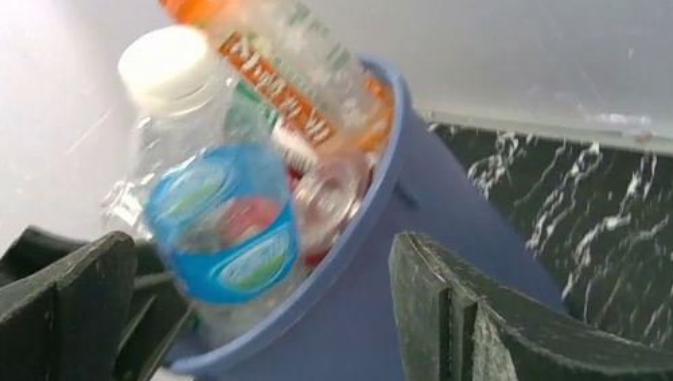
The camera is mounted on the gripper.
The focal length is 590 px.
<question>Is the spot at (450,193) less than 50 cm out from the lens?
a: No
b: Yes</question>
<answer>b</answer>
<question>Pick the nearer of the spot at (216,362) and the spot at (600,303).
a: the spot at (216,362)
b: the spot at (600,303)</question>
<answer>a</answer>
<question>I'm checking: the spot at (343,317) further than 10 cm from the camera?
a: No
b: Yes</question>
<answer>b</answer>
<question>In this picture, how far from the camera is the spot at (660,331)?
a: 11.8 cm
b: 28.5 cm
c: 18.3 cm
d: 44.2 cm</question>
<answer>d</answer>
